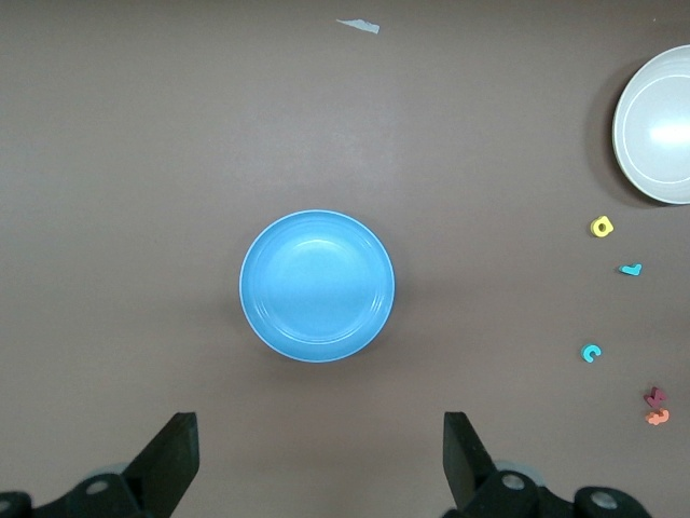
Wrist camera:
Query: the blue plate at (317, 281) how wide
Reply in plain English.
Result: The span of the blue plate at (317, 281) from edge to edge is 19.7 cm.
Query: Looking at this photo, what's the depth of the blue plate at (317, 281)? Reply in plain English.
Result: Along the camera's viewing axis, the blue plate at (317, 281) is 55.2 cm out.
